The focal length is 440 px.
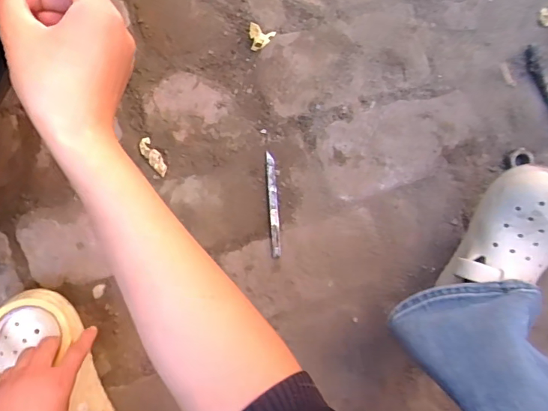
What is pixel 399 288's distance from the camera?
62.3cm

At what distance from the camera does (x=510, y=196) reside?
509 millimetres

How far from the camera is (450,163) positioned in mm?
620

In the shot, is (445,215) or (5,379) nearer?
(5,379)

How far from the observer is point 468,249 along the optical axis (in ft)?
1.866

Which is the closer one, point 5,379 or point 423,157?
point 5,379

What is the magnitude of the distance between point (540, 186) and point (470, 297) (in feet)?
0.482

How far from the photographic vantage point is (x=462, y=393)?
34.9 centimetres

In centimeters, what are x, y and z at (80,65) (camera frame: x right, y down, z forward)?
(-11.9, -8.6, 27.0)

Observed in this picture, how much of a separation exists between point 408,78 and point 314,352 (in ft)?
1.302

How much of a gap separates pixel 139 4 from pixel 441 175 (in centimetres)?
46.7

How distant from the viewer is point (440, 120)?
0.603 meters

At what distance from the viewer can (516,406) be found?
1.013ft

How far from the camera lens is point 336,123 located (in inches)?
23.16

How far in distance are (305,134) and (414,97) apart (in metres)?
0.158

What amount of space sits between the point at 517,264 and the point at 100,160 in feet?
1.567

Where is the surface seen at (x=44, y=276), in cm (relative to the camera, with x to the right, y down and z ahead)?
(-30.6, 9.5, 58.3)

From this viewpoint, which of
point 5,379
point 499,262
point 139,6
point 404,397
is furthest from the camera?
point 404,397

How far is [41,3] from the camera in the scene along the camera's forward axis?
0.307 meters

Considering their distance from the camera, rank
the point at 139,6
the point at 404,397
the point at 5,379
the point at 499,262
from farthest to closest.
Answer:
the point at 404,397
the point at 139,6
the point at 499,262
the point at 5,379

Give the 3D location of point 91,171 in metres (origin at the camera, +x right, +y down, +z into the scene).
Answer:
(-0.111, -0.021, 0.266)

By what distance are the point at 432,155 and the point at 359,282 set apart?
204 mm
